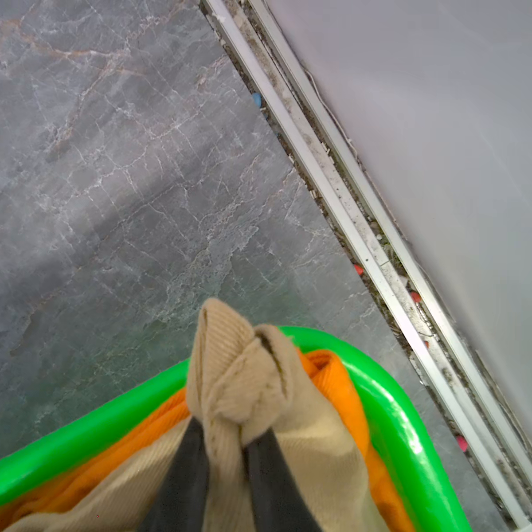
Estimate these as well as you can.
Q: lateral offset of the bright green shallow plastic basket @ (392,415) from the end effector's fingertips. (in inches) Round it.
Right: 3 inches.
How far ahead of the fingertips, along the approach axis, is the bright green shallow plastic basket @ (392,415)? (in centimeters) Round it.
Approximately 2 centimeters.
